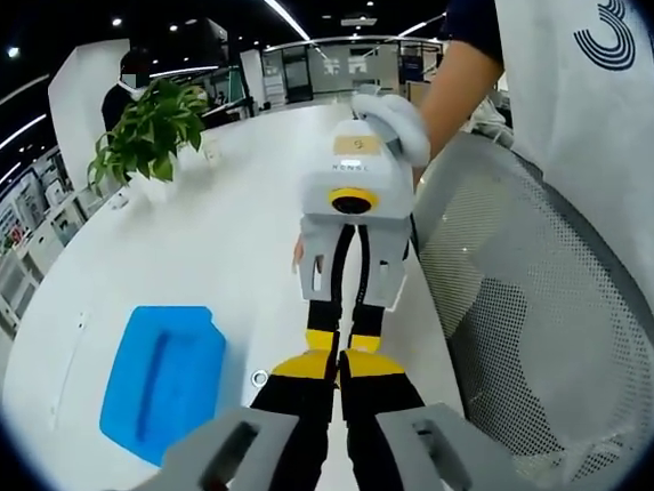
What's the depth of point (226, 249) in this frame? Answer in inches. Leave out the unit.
14
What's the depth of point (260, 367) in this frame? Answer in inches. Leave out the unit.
8
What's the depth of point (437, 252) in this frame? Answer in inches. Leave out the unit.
12
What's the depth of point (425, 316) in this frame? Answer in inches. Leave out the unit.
9
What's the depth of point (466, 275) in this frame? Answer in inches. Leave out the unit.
10
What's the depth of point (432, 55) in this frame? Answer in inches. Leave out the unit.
165
